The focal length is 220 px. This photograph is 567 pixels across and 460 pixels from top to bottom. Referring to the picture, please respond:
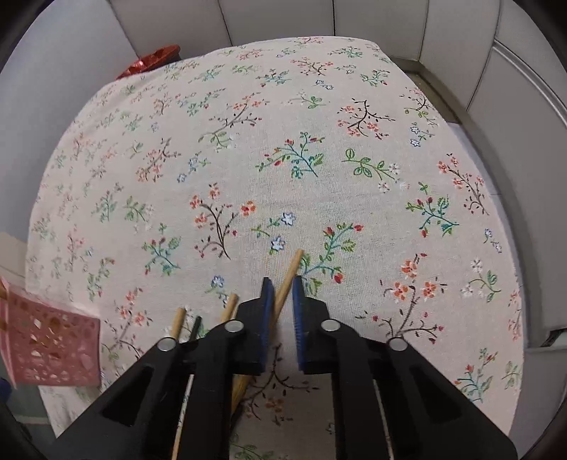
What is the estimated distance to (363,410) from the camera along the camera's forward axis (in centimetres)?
4.1

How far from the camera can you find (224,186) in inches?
6.28

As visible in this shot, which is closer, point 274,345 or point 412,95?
point 274,345

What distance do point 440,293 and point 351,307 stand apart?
0.196ft

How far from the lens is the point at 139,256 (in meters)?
0.148

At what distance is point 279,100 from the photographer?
0.621ft

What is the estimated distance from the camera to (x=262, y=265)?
133 mm

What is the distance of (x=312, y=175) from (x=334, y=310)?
92 mm

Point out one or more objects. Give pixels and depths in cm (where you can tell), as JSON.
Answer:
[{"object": "basket", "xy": [53, 347]}, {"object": "floral cloth", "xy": [283, 160], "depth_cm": 16.0}]

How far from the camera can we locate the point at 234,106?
19.6 centimetres

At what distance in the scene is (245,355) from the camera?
0.221 ft

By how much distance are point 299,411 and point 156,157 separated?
0.804 ft

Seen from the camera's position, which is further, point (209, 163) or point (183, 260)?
point (209, 163)

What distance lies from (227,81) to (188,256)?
0.718 feet

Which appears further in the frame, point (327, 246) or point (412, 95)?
point (412, 95)

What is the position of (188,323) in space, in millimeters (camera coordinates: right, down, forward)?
(-62, 60, 124)

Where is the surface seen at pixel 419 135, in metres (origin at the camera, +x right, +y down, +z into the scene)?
(0.121, -0.085, 0.154)

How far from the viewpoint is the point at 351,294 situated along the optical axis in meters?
0.118
